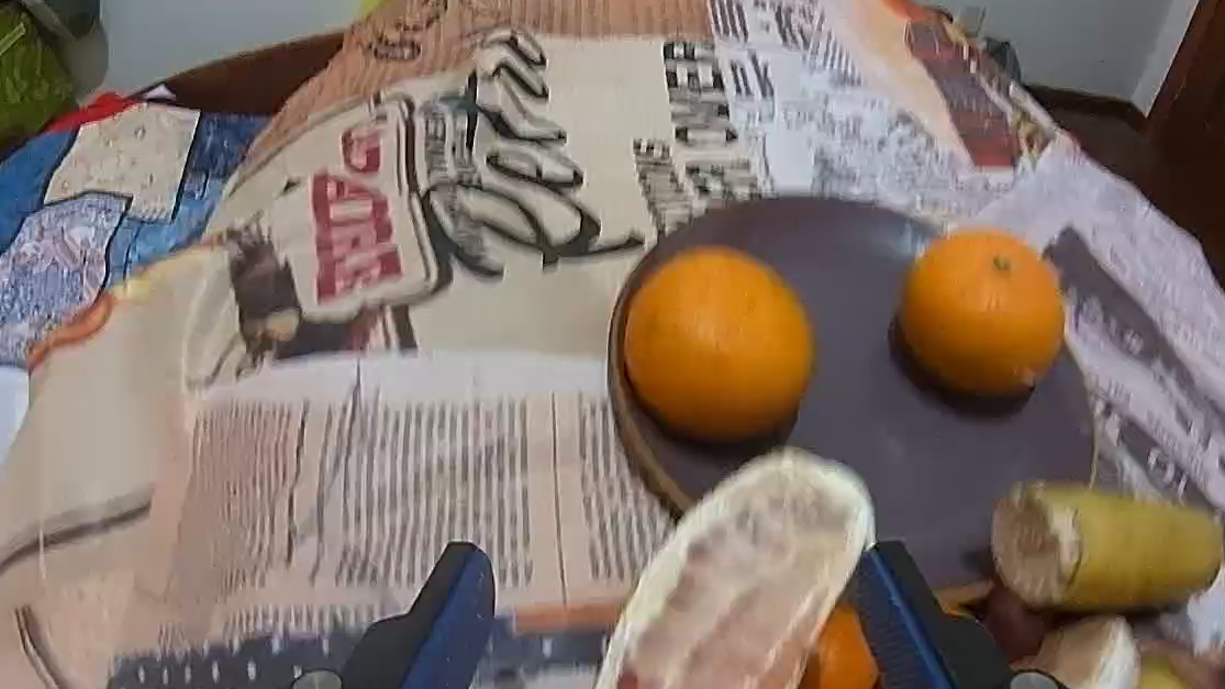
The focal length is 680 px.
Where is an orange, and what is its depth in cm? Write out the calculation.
Pixel: (716, 340)
Edges: (718, 247), (718, 441)
Size in pixels = 441 - 247 = 194 px
True size ≈ 6.3 cm
Distance = focal length × true size / size in pixels = 680 × 6.3 / 194 = 22.1 cm
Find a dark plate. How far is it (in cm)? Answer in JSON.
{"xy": [936, 458], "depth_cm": 23.8}
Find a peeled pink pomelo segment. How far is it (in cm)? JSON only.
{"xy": [722, 622], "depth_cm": 16.2}
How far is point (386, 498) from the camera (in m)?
0.20
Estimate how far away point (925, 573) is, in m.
0.20
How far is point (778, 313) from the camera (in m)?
0.21
